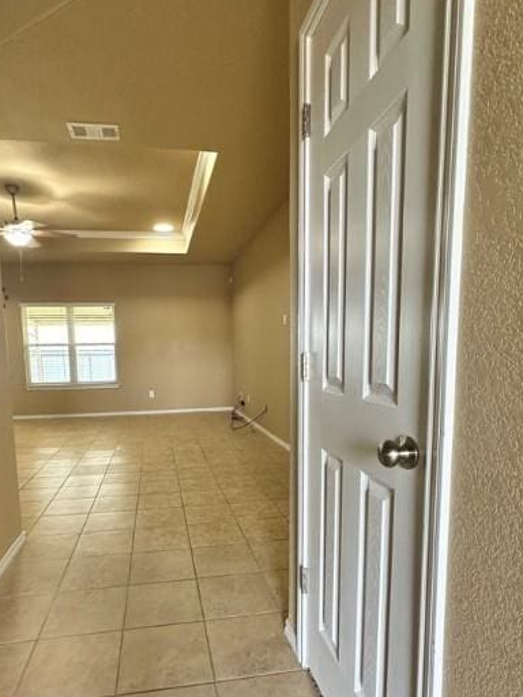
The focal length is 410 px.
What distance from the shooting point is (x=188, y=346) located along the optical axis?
743 centimetres

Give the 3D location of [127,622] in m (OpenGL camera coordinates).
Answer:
(-0.57, -1.18, -1.58)

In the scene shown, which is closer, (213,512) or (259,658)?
(259,658)

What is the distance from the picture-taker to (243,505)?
295cm

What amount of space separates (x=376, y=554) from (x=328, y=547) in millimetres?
312

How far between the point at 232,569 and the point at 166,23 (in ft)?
9.03

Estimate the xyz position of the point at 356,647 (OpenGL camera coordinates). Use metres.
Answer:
(0.25, -0.79, -1.02)

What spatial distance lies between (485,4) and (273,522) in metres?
2.57

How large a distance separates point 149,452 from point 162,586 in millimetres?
2821

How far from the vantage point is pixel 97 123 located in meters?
2.96

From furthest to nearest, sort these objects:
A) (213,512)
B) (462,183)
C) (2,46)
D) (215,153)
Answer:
(215,153)
(213,512)
(2,46)
(462,183)

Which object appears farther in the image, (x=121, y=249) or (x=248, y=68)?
(x=121, y=249)

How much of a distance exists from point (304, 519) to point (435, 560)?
72 cm

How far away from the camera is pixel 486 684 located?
628mm

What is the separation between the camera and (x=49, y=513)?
2744 mm

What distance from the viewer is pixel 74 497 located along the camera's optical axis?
10.2ft

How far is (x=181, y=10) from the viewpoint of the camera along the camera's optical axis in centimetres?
217

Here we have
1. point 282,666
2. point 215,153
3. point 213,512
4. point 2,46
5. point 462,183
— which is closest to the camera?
point 462,183

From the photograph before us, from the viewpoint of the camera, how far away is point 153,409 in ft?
23.9

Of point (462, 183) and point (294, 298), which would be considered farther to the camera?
point (294, 298)

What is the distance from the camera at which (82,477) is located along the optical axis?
364 centimetres

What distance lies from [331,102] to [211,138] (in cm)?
228

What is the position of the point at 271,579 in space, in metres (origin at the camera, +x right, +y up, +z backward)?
(0.05, -1.16, -1.94)
